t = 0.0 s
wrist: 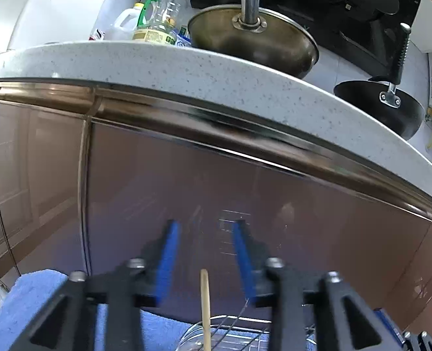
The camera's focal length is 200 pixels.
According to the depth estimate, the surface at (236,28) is twenty-nine centimetres from the camera.
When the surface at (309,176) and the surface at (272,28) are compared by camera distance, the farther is the surface at (272,28).
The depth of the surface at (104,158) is eighteen centimetres.
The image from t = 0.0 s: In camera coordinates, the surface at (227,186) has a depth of nineteen centimetres.
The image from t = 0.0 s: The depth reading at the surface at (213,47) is thirty-six centimetres.
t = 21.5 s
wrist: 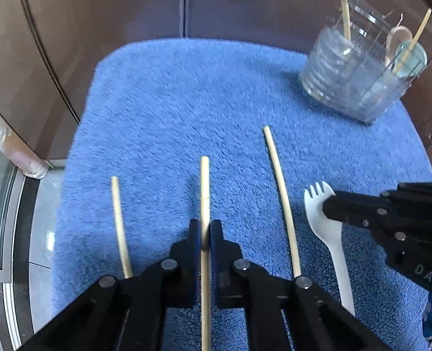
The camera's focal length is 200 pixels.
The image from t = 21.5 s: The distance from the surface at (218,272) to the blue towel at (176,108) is sixteen centimetres.
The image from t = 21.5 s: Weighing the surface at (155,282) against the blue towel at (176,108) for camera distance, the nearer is the surface at (155,282).
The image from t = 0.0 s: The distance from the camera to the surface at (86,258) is twenty-two centimetres.
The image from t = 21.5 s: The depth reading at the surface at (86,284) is eleven centimetres.
